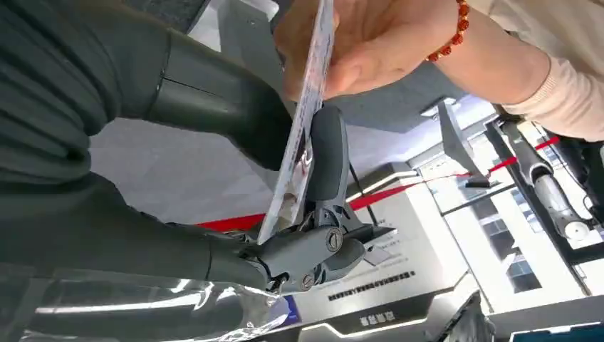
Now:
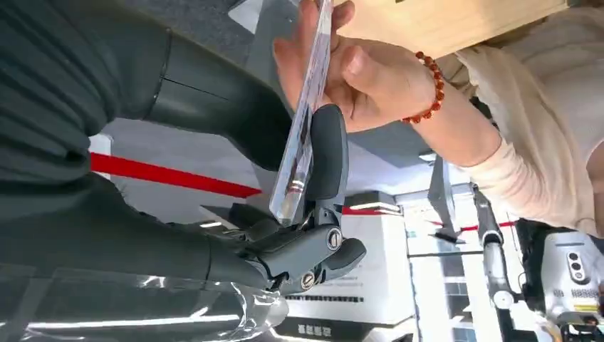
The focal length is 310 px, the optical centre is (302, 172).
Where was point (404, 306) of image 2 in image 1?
[456, 264]
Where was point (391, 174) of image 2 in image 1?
[398, 142]
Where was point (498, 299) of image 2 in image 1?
[570, 232]
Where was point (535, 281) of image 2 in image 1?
[603, 199]
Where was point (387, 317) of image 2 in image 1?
[445, 281]
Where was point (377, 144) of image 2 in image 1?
[376, 118]
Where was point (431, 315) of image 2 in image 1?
[483, 263]
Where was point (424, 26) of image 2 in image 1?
out of view
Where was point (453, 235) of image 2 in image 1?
[484, 180]
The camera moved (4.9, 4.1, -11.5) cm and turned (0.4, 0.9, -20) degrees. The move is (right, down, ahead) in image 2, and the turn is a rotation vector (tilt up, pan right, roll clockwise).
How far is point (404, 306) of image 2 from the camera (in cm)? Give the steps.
Same point in image 1: (456, 264)
Lens distortion: small
Corrected for the turn = (456, 264) rotated by (-0.4, -0.9, 20) degrees = (410, 312)
Parallax in x = 410 - 404 = 6 px, too small to triangulate
Depth by eye ~ 457.3 cm
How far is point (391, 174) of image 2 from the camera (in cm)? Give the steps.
Same point in image 1: (398, 142)
Lens distortion: small
Corrected for the turn = (398, 142) rotated by (-0.4, -0.9, 20) degrees = (397, 178)
Parallax in x = 397 - 391 = 6 px, too small to triangulate
Depth by eye ~ 416.8 cm
